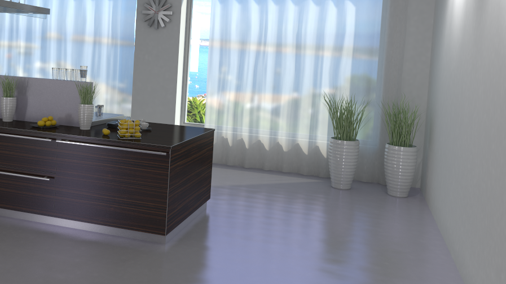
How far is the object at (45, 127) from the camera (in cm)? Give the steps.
Edges: (30, 125), (59, 126)
True size ≈ 27.3 cm
Apparent size = √((59 − 30)² + (126 − 125)²) = 29 px
Focal length ≈ 500 px
Distance = focal length × true size / apparent size = 500 × 27.3 / 29 = 470.7 cm
